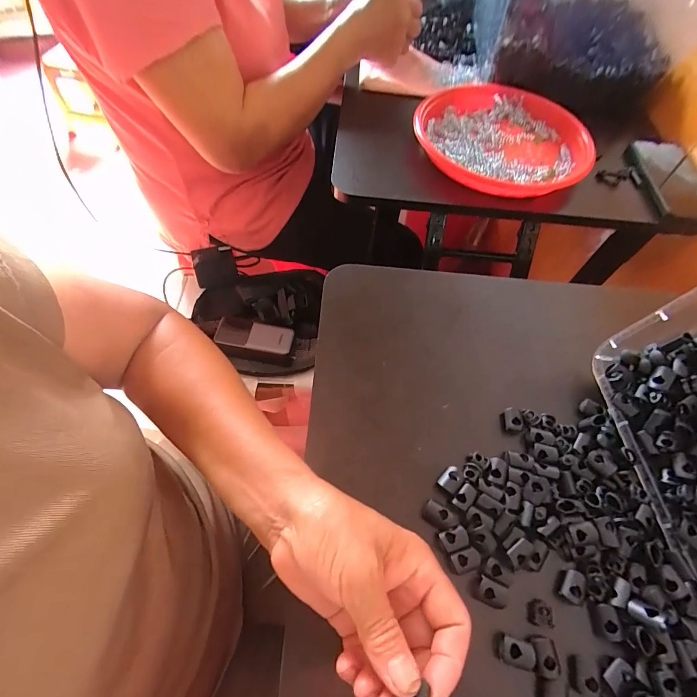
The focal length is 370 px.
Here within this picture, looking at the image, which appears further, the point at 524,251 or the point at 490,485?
the point at 524,251

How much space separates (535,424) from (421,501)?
0.12 m

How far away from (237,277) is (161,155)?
228mm

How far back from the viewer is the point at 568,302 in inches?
15.27

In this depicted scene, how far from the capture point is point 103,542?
198mm

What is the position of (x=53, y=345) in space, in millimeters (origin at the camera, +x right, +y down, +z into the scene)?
(-164, -2, 205)

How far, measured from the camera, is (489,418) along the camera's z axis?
325mm

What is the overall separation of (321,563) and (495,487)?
0.516 feet

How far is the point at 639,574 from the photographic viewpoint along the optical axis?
0.26 meters

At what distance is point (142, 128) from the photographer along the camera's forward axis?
22.82 inches

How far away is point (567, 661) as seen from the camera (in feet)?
0.80

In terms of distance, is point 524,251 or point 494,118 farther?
point 524,251

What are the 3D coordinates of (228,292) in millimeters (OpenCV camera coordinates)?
(-223, -105, 690)

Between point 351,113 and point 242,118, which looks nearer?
point 242,118

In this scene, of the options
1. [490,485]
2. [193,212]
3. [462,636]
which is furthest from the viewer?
[193,212]

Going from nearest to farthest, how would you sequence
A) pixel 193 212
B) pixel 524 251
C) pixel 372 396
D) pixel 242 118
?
pixel 372 396
pixel 242 118
pixel 524 251
pixel 193 212

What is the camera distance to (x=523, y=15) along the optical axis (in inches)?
20.58

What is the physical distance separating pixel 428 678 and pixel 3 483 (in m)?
0.22

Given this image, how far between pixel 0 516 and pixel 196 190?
62.0 centimetres

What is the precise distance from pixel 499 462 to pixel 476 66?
664 mm

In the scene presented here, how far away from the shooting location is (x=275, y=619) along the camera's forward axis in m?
0.41

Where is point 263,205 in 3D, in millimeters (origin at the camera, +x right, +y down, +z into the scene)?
(-155, -259, 673)

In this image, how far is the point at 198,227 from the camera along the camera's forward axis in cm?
71.4
